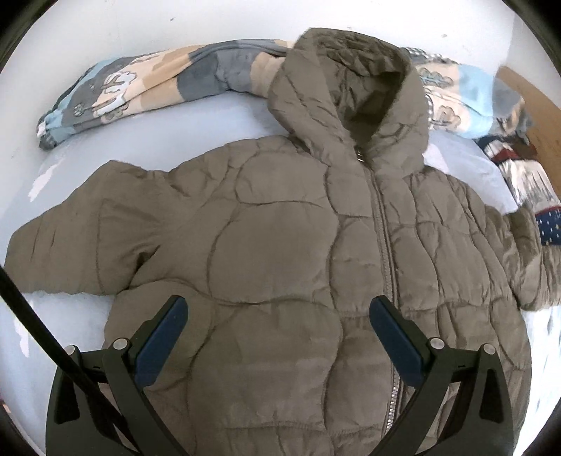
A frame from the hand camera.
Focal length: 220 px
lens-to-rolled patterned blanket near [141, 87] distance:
0.36 metres.
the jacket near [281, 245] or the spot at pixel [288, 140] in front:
The jacket near [281, 245].
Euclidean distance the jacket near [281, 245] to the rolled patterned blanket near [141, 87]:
0.54 metres.
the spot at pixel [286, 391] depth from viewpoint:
0.12 metres.
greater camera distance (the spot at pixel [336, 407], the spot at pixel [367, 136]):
The spot at pixel [367, 136].
